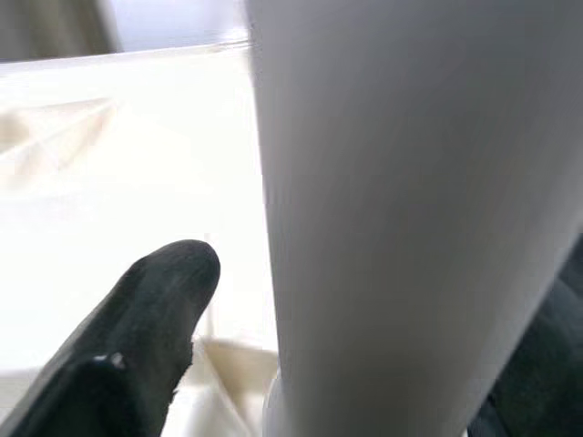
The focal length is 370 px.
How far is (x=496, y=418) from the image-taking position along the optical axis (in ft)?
0.21

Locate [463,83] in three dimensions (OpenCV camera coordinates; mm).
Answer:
(23, -17, 49)

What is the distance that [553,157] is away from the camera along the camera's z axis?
0.05 metres

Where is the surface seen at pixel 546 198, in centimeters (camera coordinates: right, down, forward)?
(3.5, -0.2, 5.1)

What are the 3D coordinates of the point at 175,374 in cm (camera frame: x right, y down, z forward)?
(-2.2, 3.0, 6.9)

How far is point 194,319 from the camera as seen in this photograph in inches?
3.11

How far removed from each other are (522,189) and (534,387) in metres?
0.03

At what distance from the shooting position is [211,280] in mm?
87

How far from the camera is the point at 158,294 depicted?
0.07m

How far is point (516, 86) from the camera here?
0.155ft

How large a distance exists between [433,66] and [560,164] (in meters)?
0.02

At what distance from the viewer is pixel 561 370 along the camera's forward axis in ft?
0.19

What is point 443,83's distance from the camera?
5.0 centimetres

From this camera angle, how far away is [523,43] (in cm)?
4.6
